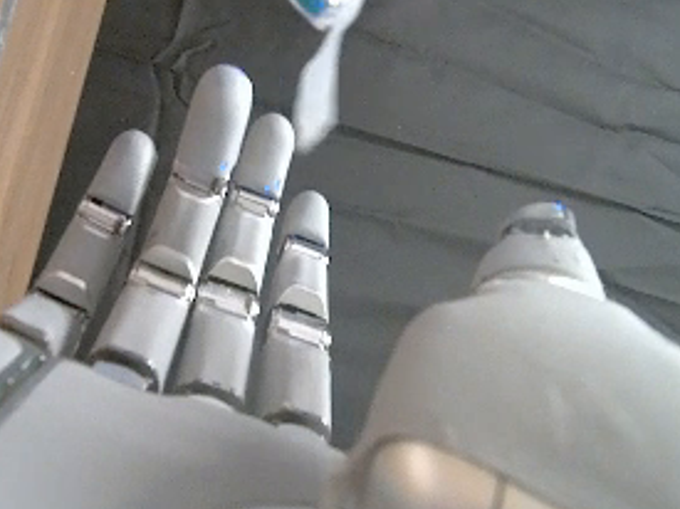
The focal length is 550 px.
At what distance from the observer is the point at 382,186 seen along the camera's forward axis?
2.108 ft

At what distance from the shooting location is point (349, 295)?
24.18 inches

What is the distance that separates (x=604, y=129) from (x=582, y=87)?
5.7 centimetres

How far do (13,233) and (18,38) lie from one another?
0.14 meters

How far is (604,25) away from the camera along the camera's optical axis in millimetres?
775

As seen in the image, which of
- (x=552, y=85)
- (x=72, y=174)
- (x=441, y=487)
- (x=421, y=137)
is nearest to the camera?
(x=441, y=487)

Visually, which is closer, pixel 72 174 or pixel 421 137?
pixel 72 174

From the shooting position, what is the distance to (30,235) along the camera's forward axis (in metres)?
0.43

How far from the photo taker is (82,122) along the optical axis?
1.730ft

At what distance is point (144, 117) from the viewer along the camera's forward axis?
1.811 feet

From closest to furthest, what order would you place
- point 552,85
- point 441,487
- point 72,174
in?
point 441,487
point 72,174
point 552,85

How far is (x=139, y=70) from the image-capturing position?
555 mm

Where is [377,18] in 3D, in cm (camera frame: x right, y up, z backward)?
(3.7, 25.2, -66.1)

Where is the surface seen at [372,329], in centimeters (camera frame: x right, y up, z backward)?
(3.1, -7.8, -62.0)

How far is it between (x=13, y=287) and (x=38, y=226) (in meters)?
0.07

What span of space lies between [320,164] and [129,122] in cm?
20.9

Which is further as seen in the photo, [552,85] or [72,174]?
[552,85]

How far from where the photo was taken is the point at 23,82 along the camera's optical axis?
29.9 cm

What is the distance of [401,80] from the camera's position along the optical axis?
2.180 ft

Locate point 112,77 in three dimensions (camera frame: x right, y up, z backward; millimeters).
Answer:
(-238, 170, -544)

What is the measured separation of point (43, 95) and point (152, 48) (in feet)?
0.75

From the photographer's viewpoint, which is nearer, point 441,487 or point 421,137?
point 441,487

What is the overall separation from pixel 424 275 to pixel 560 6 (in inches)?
14.57
